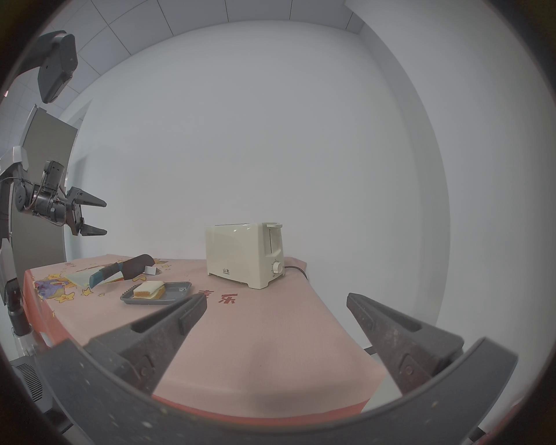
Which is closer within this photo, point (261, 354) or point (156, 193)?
point (261, 354)

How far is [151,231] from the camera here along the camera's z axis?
0.666 m

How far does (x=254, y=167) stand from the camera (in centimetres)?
65.6

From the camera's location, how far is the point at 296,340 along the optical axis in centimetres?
17.7

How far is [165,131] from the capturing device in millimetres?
667

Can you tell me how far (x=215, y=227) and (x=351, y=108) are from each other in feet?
2.963

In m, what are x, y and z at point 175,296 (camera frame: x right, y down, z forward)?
(-0.233, 0.168, 0.282)

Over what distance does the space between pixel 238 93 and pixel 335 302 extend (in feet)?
3.971

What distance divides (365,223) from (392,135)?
1.800 feet

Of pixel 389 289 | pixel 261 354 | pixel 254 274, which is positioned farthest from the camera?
pixel 389 289

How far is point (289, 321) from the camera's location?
225 millimetres

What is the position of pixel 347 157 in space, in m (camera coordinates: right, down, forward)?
(0.341, -0.314, 0.650)

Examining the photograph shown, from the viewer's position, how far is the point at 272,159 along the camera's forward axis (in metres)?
0.655

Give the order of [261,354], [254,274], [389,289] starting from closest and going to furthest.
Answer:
[261,354]
[254,274]
[389,289]

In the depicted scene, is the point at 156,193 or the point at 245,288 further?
the point at 156,193

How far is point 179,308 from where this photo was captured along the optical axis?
2.79 inches

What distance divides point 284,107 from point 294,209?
0.536 m

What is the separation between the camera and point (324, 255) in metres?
0.649

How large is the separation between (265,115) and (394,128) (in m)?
0.744

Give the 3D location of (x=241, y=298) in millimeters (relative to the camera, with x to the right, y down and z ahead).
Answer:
(-78, 167, 306)

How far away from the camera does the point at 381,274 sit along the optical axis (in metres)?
0.641

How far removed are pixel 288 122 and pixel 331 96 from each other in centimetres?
32.7
